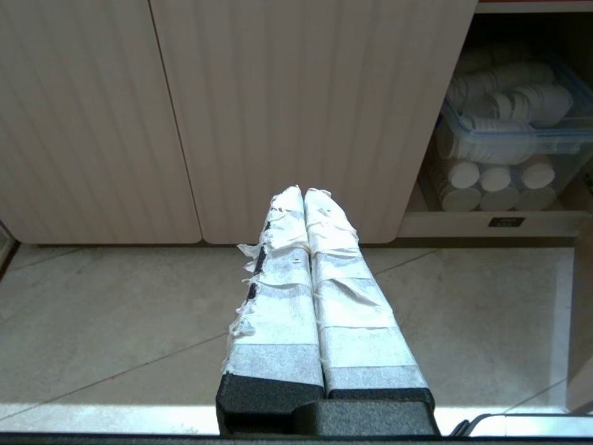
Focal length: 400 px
Looking through the camera, the closed doors at 165,111 is about 63 cm away.
Of the floor tiles at 120,333 and the spot at 308,60, the one nearer the lens is the spot at 308,60.
Seen from the camera, the spot at 21,132 lies at a depth of 65 cm.
Of the spot at 149,107 and the spot at 514,82, the one with the larger depth is the spot at 514,82.
